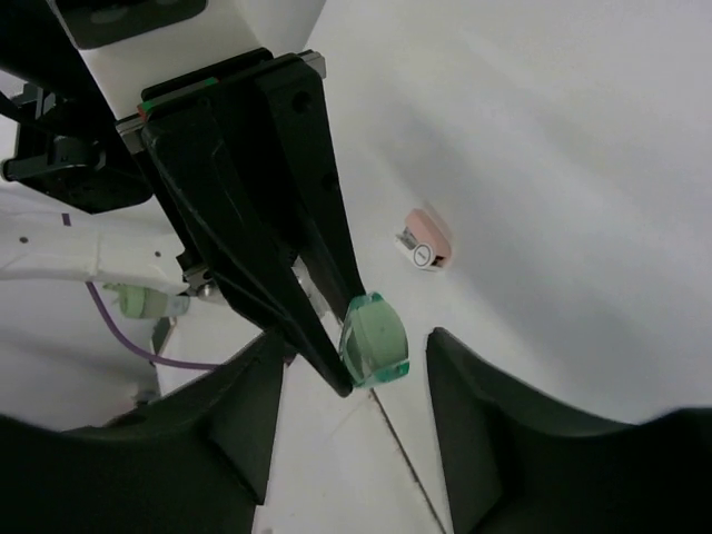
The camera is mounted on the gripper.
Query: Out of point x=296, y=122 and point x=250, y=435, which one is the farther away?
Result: Point x=296, y=122.
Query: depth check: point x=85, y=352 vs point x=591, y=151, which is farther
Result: I think point x=85, y=352.
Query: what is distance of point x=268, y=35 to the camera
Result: That's 738mm.
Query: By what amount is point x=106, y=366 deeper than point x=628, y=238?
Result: Something like 843mm.
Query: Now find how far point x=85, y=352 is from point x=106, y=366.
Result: Estimated: 83mm.
